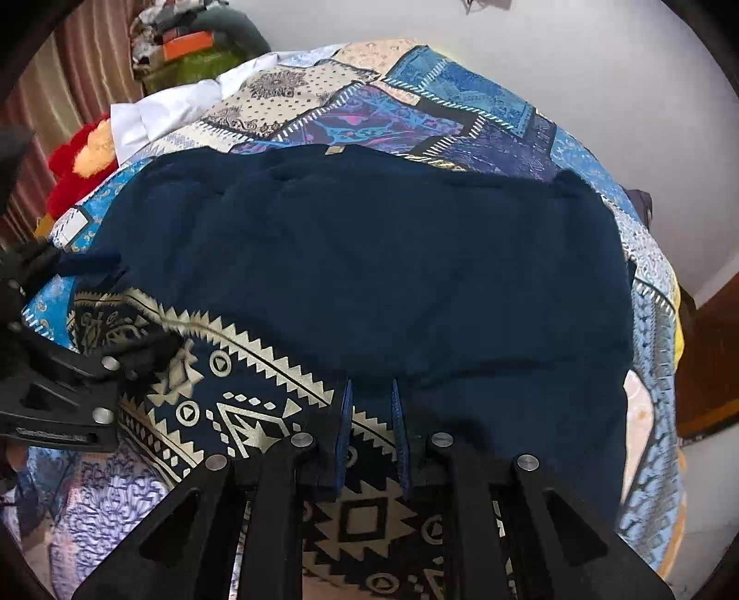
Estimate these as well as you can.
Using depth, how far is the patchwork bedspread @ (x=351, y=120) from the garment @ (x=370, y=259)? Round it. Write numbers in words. Thirty-one centimetres
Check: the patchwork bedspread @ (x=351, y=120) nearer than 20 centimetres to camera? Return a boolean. False
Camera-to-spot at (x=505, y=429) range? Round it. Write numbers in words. Eleven centimetres
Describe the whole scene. A dark navy piece of fabric with gold geometric designs lies across a bed covered in a mostly blue patchwork spread. Black gripper jaws reach in from the bottom, and another black gripper is at the left. Behind them are a pale wall, a striped curtain, a red plush-looking item and a pile of mixed things.
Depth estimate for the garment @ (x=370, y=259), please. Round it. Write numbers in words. Fourteen centimetres
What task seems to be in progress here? Folding or spreading out cloth
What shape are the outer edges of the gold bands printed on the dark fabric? Zigzag, like saw teeth
